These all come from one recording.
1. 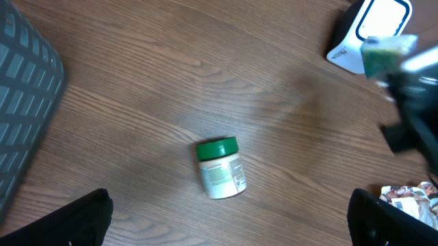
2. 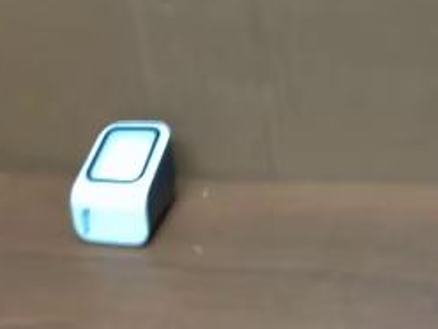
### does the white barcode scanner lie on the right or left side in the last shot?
left

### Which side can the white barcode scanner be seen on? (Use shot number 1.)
right

